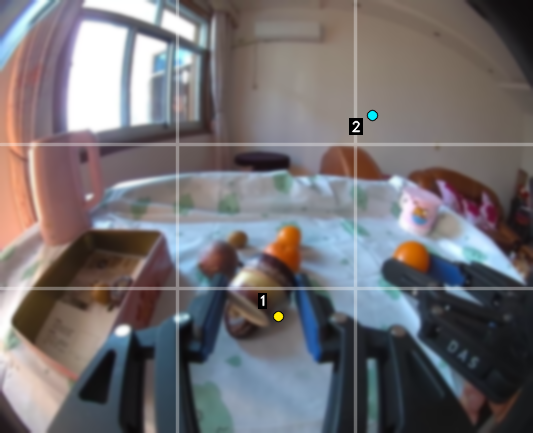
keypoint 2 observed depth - 1.96 meters.
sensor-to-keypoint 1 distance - 0.19 meters.
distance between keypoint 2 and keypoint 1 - 2.68 meters.
